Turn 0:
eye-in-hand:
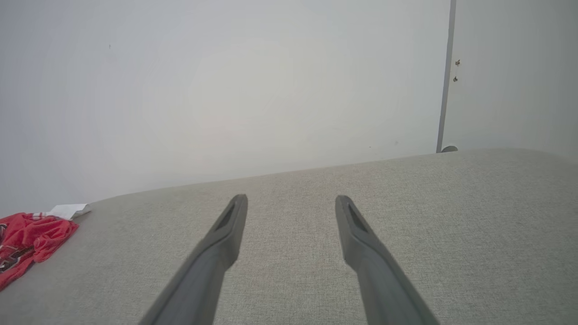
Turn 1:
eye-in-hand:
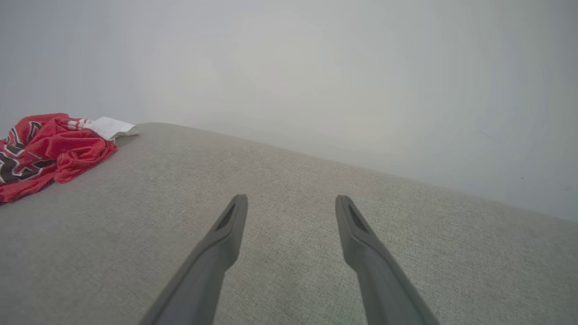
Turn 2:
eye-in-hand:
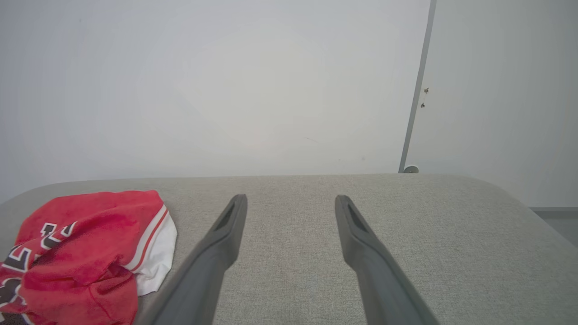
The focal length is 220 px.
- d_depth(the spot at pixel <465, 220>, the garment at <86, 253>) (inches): 4
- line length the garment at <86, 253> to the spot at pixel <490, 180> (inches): 37
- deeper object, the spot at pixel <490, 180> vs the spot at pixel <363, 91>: spot at pixel <490, 180>
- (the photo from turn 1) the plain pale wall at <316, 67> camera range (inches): 17
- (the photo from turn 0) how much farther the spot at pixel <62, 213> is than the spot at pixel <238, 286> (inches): 8
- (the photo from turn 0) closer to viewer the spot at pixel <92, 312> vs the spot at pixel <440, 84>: spot at pixel <92, 312>
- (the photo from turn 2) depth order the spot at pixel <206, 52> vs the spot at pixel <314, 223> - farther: spot at pixel <206, 52>
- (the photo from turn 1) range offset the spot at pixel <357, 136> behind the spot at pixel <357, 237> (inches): 15
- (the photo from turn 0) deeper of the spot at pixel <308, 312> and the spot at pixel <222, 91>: spot at pixel <222, 91>
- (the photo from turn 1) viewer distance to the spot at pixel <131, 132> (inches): 17
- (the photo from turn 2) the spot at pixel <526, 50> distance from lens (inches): 20
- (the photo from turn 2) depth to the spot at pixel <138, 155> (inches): 25
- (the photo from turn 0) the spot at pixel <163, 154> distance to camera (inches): 26
